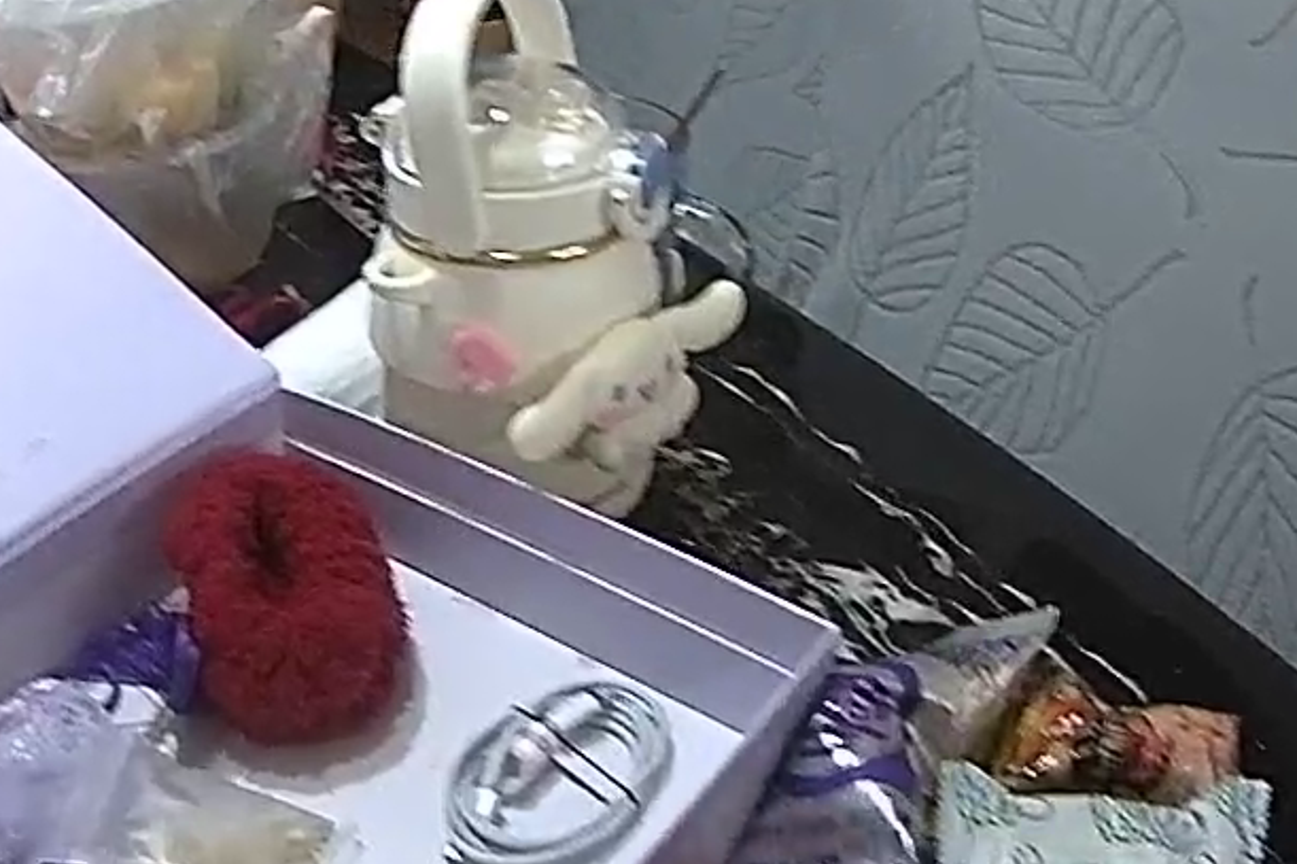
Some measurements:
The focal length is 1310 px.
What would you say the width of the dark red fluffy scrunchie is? 6.1 centimeters
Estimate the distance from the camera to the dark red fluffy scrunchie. 39.7 centimeters
